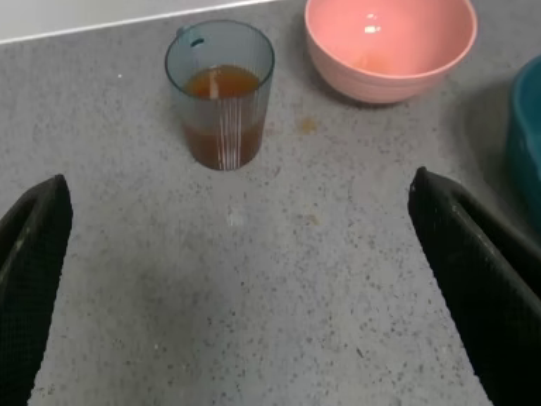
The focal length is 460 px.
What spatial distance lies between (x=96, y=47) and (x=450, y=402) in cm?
48.0

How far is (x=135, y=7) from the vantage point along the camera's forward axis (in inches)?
19.84

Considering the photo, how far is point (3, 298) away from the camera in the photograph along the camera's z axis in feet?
0.24

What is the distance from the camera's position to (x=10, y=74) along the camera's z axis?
47.2 cm

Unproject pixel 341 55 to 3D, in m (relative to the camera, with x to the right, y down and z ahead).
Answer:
(0.070, -0.149, 0.475)

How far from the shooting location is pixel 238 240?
1.286ft

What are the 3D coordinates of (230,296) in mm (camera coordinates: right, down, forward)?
(-33, 76, 368)

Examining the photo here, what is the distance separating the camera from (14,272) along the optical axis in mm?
80

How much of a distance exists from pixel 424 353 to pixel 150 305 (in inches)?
8.41

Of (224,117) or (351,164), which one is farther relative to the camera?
(351,164)

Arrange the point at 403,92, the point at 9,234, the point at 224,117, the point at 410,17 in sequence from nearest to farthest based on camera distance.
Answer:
the point at 9,234 → the point at 224,117 → the point at 403,92 → the point at 410,17

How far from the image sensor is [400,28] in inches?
18.78

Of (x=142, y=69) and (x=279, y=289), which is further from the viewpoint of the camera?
(x=142, y=69)

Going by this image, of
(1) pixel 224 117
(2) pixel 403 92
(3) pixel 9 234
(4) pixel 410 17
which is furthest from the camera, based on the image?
(4) pixel 410 17

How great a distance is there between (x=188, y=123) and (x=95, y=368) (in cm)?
20.6

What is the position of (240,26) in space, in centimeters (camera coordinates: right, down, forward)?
(-2.5, -14.0, 36.0)

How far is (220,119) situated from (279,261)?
128mm

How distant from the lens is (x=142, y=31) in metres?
0.51

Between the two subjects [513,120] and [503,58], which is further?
[503,58]

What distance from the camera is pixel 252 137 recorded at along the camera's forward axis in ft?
1.29

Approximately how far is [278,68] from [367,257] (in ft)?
0.73

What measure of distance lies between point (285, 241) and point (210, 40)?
0.18m

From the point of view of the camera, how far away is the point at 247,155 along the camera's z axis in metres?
0.41
